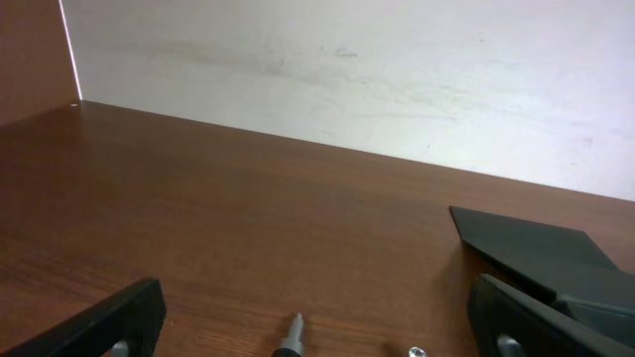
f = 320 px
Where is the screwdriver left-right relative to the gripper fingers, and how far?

Left: 2.0 cm.

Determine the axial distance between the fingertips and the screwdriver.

9.4 cm.

